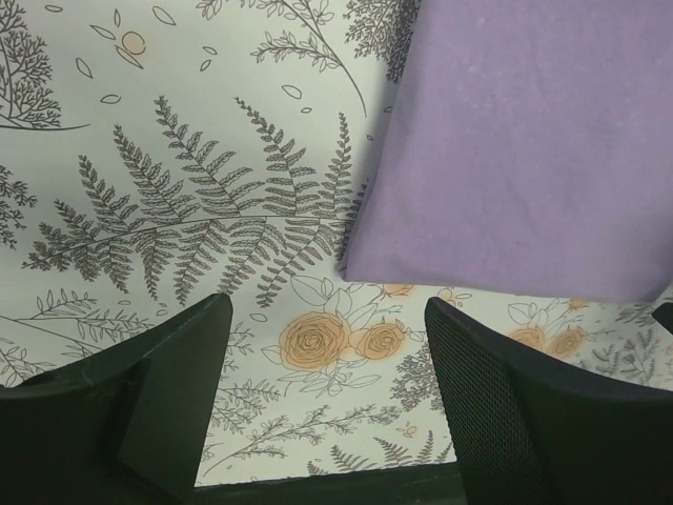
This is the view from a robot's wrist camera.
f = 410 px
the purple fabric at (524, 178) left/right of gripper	right
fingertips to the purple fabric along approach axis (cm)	8.1
